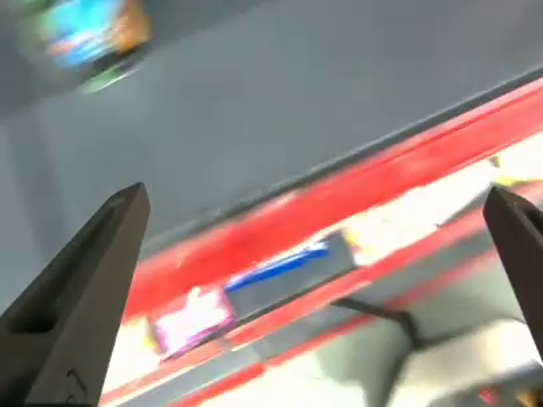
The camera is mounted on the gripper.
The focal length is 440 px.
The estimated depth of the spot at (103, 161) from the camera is 29.2cm.
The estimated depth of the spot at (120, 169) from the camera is 28.8cm.
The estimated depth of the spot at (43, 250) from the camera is 27.4cm.
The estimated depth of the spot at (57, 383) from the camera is 7.6cm.
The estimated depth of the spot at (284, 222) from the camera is 26.9cm.
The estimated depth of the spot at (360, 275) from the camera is 65.3cm.
